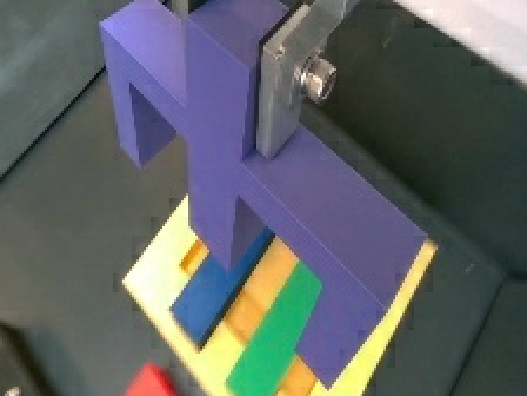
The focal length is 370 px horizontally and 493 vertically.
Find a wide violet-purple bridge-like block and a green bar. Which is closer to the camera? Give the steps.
Wide violet-purple bridge-like block: at (196, 76), depth ≈ 13.0 cm
Green bar: at (262, 366), depth ≈ 32.3 cm
Compare the depths: 13.0 < 32.3
Answer: wide violet-purple bridge-like block
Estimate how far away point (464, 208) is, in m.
0.410
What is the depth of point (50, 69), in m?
0.514
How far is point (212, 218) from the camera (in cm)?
16.9
